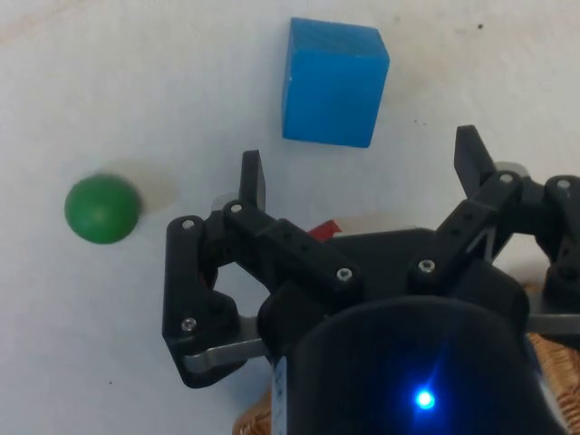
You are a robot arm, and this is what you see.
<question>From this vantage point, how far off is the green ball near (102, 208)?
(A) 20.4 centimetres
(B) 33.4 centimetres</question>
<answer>(B)</answer>
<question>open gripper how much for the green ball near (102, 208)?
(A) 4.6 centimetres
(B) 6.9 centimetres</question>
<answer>(A)</answer>
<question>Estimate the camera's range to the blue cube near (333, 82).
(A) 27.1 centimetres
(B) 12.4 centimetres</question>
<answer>(A)</answer>
